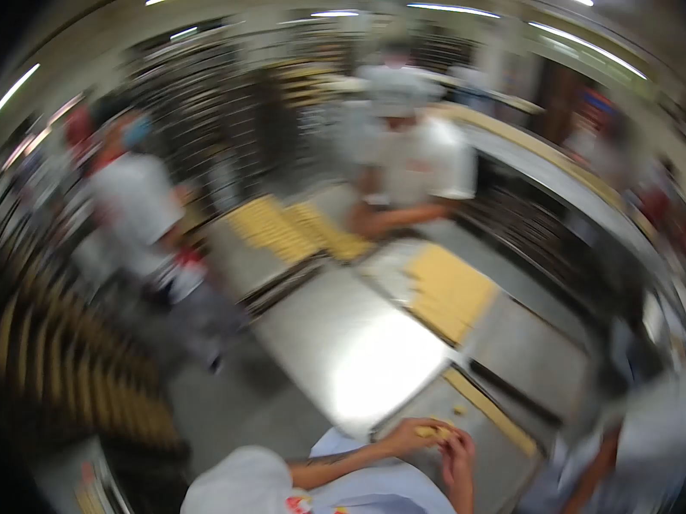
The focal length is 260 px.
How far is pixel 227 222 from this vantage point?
1.00 metres

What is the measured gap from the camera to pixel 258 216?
988 mm

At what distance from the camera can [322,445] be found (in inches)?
21.60

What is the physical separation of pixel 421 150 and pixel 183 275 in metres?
1.04

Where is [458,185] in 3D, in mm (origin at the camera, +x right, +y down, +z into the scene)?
(421, -263, 872)

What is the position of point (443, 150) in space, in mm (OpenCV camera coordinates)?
(357, -384, 841)

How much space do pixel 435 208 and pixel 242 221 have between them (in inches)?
30.48

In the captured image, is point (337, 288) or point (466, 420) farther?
point (337, 288)

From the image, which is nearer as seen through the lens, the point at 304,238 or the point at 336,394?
the point at 336,394

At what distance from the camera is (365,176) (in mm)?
1242

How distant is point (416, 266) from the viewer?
3.000ft

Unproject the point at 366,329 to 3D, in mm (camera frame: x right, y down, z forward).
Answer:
(70, 222, 780)

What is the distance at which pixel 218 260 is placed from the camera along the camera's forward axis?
37.31 inches

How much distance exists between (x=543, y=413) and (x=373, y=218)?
886mm

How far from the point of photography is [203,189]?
5.979 feet

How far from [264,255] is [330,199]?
1.599 feet

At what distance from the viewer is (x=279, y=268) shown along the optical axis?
822 millimetres

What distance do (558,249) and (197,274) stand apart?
2.31 metres

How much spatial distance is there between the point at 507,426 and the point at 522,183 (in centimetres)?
162.8

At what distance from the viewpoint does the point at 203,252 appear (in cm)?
101.1
